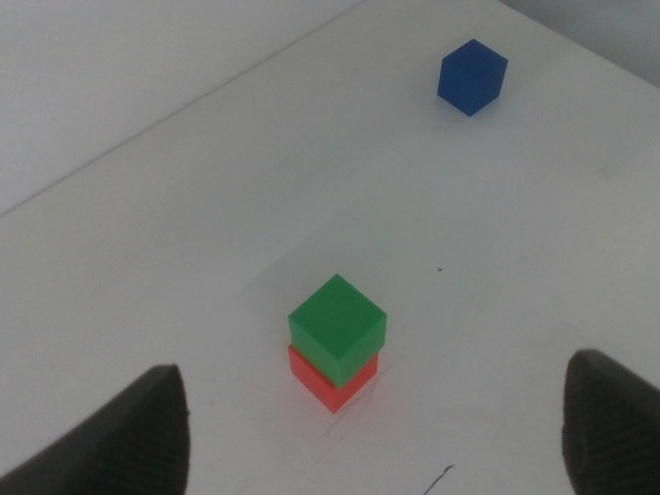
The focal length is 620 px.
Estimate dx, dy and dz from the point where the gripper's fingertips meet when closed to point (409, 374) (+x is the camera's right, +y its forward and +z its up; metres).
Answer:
(0.058, 0.413, -0.078)

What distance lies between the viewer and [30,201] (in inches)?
26.23

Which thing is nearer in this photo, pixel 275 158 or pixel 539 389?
pixel 539 389

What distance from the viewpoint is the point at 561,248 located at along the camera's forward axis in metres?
0.60

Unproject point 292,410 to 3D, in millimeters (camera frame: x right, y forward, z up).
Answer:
(-31, 519, -135)

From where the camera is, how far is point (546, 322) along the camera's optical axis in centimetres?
55.2

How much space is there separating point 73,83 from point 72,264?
0.563 ft

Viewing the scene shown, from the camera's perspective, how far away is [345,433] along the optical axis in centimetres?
50.3

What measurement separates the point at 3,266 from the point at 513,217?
50.3 centimetres

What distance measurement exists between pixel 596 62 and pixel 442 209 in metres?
0.31

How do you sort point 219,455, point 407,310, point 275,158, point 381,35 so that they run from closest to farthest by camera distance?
point 219,455, point 407,310, point 275,158, point 381,35

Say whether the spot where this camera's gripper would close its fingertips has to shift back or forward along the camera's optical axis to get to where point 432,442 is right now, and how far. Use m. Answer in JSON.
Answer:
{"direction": "forward", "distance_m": 0.375}

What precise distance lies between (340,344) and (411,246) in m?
0.22

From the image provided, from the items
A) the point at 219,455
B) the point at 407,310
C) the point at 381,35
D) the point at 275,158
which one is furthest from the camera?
the point at 381,35

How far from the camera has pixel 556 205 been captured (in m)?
0.63

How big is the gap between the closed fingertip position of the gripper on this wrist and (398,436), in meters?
0.40

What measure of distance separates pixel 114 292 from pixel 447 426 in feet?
1.08

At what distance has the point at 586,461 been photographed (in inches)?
4.24

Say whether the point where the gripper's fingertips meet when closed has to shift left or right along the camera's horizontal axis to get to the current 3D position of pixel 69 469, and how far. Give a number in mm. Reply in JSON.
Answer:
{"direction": "left", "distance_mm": 44}

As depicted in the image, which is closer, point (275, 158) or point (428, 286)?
point (428, 286)

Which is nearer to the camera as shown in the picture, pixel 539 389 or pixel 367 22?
pixel 539 389

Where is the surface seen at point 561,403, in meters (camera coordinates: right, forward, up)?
(0.190, 0.506, -0.128)

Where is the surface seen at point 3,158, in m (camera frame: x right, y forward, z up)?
(-0.299, 0.590, 0.081)

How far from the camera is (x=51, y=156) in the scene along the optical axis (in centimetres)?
62.2

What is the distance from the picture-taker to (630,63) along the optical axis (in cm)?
82.2

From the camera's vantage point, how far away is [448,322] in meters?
0.56

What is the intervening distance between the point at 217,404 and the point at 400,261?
0.718 feet
